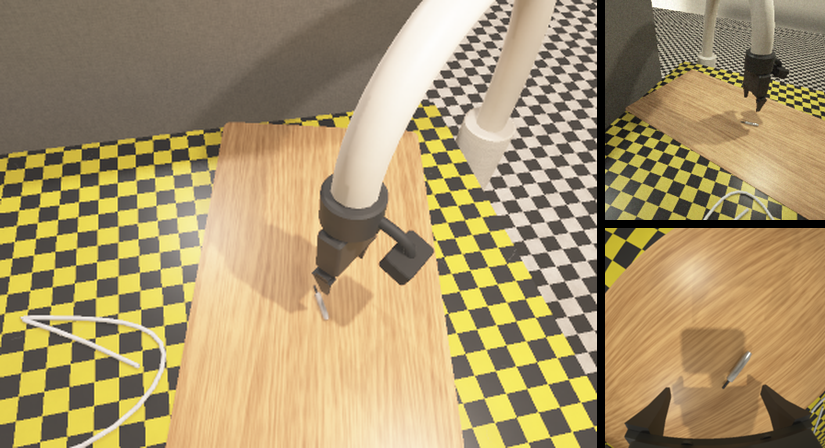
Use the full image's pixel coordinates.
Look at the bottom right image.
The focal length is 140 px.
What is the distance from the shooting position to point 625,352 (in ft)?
0.452

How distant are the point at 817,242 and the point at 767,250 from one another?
103mm

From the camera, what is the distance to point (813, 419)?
0.217 metres

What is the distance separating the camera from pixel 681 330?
0.456ft

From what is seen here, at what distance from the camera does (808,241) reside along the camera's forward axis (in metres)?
0.126

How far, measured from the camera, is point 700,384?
15.7cm

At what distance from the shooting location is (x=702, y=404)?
0.165 metres

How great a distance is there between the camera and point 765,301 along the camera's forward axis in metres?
0.141

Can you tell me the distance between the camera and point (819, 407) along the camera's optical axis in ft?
0.682

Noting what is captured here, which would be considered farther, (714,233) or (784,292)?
(784,292)

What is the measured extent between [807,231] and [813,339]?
0.157m

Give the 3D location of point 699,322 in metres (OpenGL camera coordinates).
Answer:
(-0.015, 0.016, -0.139)

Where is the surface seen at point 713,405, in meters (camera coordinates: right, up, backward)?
(0.000, -0.091, -0.168)

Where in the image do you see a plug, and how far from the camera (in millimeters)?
(737, 368), 147 millimeters

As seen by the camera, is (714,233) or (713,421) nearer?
(714,233)

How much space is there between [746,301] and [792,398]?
0.169 metres

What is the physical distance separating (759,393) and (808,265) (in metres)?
0.186
